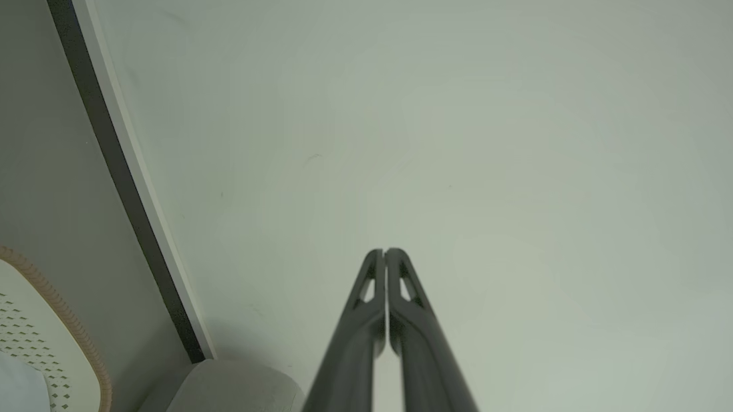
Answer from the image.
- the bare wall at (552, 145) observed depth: 53.9 cm
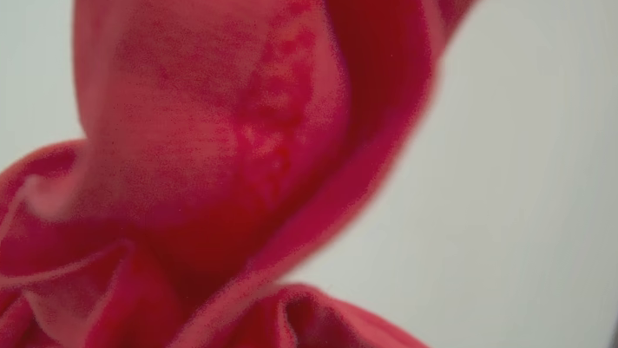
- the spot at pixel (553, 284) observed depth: 55.8 cm
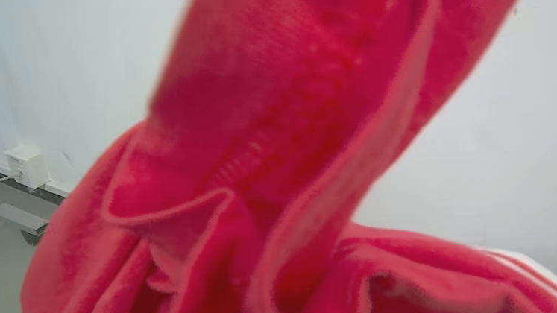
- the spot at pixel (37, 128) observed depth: 95.2 cm
